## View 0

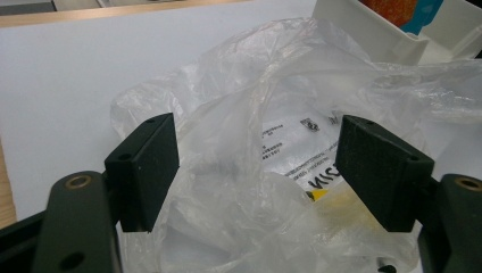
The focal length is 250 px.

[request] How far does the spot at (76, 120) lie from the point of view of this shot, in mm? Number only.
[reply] 226
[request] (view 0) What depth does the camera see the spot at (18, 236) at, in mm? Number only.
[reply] 62
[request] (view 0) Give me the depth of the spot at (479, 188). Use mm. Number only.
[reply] 65
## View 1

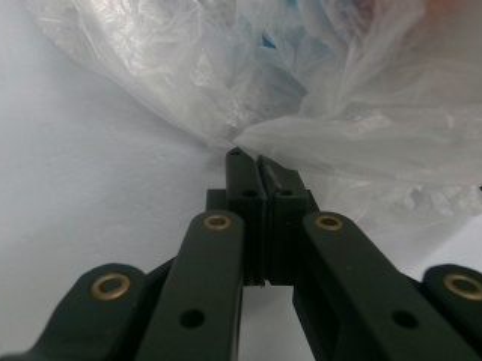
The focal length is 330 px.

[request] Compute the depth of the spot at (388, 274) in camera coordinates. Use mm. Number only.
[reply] 61
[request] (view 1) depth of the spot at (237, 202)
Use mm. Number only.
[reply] 83
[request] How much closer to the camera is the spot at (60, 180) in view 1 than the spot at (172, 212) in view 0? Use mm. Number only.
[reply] 80
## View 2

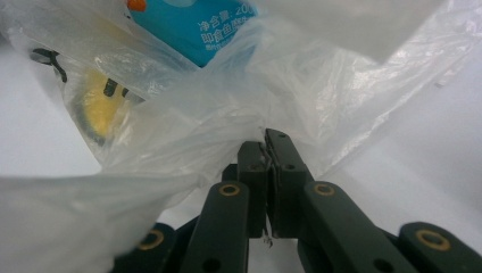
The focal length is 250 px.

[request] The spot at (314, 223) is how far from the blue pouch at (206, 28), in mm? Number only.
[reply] 107
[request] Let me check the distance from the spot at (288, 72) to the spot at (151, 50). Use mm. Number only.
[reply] 84
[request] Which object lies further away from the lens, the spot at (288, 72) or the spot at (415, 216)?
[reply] spot at (288, 72)
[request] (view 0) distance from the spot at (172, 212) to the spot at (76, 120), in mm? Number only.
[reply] 130
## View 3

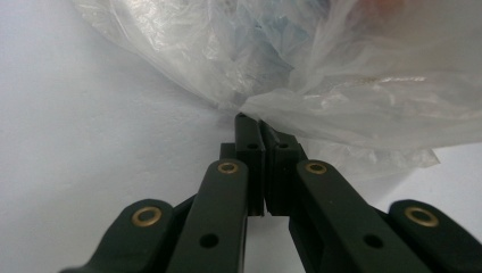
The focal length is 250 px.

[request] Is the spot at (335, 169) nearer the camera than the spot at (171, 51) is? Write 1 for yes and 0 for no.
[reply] 1
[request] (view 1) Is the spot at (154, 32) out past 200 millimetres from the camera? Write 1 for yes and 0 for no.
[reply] 0
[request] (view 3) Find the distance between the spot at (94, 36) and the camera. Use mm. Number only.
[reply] 120
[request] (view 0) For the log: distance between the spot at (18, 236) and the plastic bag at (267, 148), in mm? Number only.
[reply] 203
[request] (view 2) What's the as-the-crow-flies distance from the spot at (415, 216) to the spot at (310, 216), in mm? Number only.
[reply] 57
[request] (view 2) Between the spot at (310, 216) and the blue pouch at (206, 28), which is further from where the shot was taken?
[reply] blue pouch at (206, 28)
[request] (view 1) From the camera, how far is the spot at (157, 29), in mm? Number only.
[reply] 120
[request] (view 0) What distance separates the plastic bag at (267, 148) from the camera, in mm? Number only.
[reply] 246
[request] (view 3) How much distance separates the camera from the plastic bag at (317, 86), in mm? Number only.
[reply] 108
